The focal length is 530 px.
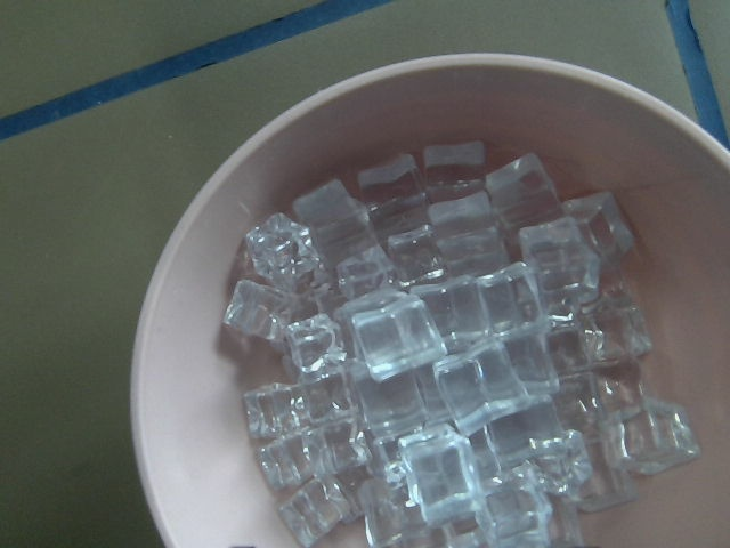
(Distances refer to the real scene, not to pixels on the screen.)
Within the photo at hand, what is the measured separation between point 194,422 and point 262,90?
15.2 centimetres

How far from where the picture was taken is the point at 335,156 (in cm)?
18.5

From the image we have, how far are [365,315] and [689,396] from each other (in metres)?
0.121

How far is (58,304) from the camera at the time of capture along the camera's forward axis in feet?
0.854

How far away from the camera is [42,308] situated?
0.261 meters

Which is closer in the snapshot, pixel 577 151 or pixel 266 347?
pixel 577 151

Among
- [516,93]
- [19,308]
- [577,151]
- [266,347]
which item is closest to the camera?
[516,93]

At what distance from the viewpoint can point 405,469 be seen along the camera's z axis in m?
0.192

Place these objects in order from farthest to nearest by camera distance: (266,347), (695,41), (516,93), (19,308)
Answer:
(19,308) → (695,41) → (266,347) → (516,93)

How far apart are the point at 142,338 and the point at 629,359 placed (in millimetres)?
170

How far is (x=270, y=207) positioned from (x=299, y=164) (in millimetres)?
21

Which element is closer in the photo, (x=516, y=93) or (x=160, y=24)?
(x=516, y=93)

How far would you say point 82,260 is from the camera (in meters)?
0.258

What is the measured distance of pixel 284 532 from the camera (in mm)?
202

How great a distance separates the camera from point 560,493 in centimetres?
19.7

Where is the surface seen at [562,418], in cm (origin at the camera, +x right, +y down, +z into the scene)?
(7.3, 5.4, 19.6)

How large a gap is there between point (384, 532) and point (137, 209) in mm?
183

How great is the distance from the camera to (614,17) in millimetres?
235

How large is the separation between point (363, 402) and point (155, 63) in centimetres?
18.5

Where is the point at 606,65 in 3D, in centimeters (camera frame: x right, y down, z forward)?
(10.7, -9.3, 23.6)

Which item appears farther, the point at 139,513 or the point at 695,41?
the point at 139,513

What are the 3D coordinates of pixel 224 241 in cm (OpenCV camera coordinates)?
(-4.8, -1.0, 17.7)

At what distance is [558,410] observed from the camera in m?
0.196
